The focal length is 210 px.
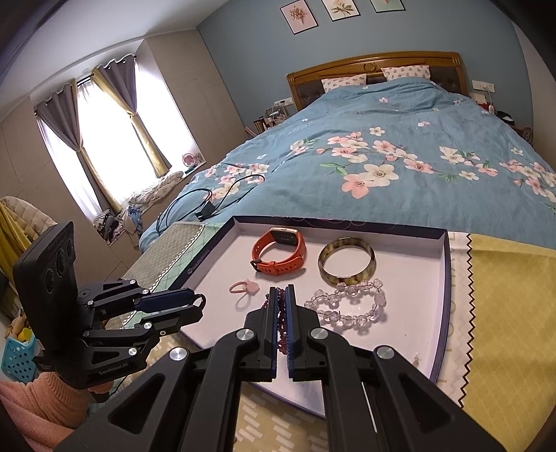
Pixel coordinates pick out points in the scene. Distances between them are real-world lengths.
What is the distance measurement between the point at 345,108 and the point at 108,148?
2.357 metres

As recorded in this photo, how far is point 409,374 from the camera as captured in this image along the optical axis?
2.02 inches

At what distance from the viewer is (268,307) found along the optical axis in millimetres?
98

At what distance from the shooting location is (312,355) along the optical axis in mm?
72

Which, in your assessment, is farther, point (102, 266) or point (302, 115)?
point (102, 266)

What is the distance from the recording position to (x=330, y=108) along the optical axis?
1.311 metres

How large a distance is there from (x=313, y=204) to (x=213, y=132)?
2.418 m

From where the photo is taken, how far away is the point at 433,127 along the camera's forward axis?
639mm

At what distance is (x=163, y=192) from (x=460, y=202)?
2307mm

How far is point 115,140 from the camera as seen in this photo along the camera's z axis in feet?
5.450

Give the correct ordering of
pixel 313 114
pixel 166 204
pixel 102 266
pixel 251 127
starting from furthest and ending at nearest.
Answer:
pixel 251 127
pixel 166 204
pixel 102 266
pixel 313 114

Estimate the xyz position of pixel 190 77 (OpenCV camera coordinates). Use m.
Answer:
(-1.075, -1.982, 1.857)

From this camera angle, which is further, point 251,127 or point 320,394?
point 251,127

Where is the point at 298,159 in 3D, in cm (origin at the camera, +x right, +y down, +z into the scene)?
(5.8, -24.7, 61.1)

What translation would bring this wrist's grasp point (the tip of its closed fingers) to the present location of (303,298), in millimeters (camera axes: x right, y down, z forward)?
(24, 22, 82)

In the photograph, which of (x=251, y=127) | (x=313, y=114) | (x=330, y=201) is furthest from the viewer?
(x=251, y=127)

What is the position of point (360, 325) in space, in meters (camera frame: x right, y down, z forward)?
(0.071, 0.074, 0.167)

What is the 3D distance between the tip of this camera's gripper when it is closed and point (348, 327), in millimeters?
83

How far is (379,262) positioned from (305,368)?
0.172 m

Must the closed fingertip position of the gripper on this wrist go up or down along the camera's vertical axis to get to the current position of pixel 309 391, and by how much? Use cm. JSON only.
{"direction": "down", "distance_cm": 8.4}

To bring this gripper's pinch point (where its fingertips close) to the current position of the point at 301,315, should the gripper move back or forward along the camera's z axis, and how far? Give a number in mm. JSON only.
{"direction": "back", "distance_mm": 35}

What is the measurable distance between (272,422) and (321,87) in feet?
7.614

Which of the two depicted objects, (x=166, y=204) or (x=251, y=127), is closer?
(x=166, y=204)

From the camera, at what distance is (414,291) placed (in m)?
0.167

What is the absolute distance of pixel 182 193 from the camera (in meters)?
1.022

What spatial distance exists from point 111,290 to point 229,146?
2749 mm

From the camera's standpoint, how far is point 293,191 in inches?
19.88
